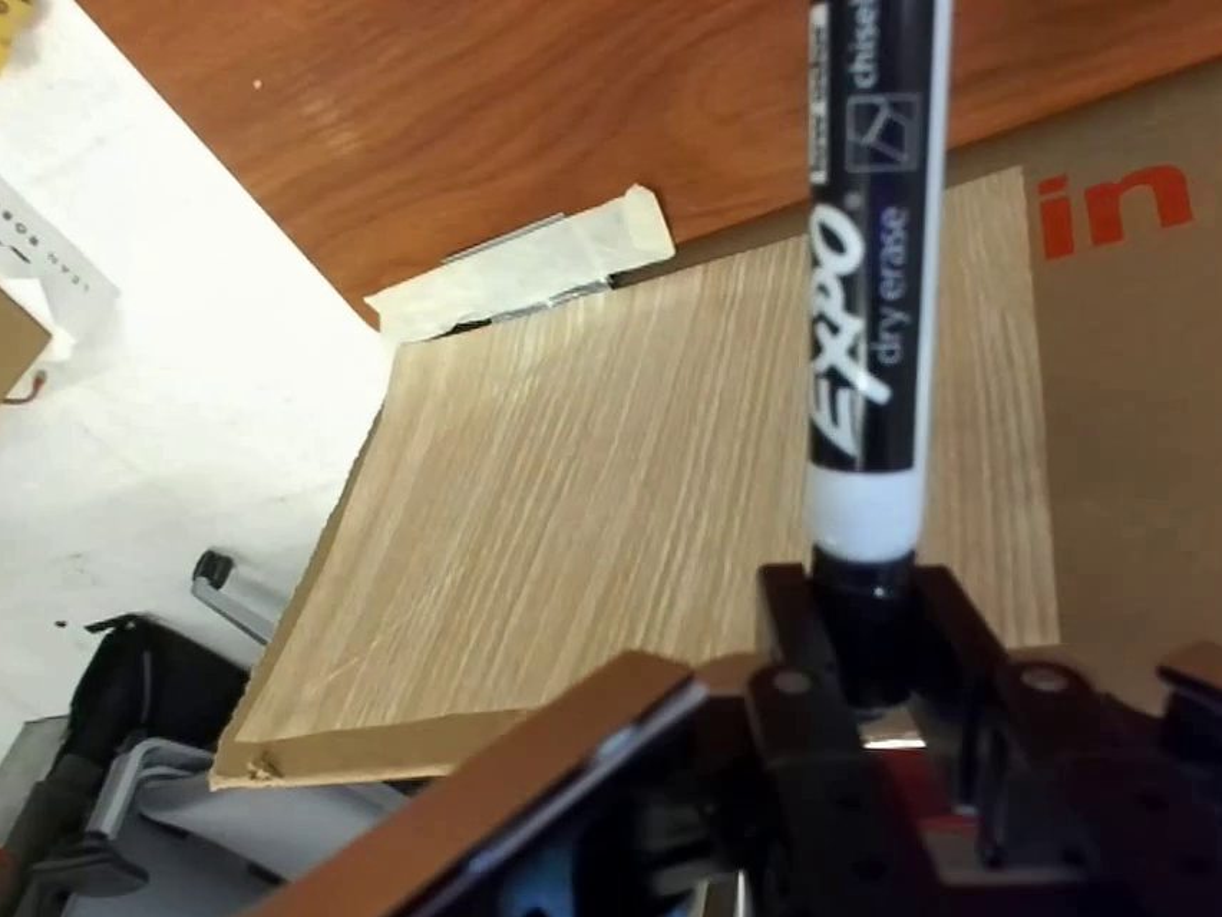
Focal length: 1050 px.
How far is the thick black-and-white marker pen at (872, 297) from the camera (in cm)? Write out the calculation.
Actual size: about 1.6 cm
Edge pixels: (809, 297), (935, 297)
Size in pixels = 935 - 809 = 126 px
Distance from the camera = focal length * actual size / size in pixels = 1050 * 1.6 / 126 = 13.3 cm
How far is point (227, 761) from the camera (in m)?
0.28
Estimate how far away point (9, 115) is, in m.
1.27
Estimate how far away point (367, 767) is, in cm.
25.4
